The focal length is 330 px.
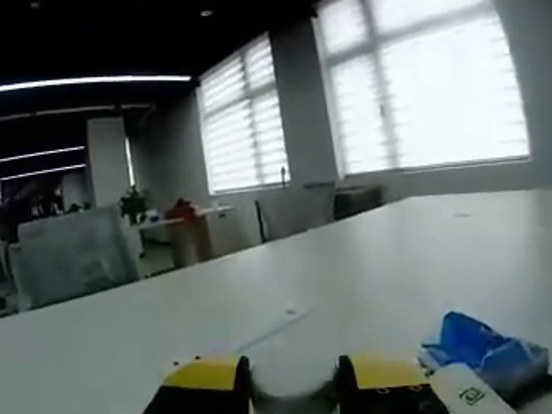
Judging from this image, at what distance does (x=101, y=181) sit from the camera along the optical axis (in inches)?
214.27

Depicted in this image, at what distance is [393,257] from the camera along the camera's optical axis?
0.81 m

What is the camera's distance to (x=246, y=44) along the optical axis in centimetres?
399.7

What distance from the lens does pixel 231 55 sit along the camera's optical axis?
4.29 metres

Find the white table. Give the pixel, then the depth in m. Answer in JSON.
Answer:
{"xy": [434, 258], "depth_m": 0.720}

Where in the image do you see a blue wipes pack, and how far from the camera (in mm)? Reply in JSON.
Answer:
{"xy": [485, 351], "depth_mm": 230}

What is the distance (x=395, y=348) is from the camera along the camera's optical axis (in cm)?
39.4

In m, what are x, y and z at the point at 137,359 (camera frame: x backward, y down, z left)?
(-0.464, 0.243, 0.226)

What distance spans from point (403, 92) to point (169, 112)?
4.54 metres

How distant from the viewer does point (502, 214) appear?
100.8 centimetres

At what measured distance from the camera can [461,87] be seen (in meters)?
2.08

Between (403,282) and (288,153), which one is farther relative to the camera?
(288,153)

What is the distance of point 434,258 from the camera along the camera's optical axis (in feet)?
2.36

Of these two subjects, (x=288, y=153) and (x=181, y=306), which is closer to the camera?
(x=181, y=306)

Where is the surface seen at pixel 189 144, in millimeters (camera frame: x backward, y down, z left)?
(-5377, -1037, 1452)

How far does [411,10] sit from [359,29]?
0.56 m

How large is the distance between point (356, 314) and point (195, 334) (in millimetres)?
281

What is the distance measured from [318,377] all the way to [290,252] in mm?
974

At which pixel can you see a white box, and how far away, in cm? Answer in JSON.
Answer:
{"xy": [477, 399], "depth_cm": 16.8}

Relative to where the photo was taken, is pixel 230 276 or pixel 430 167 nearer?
pixel 230 276
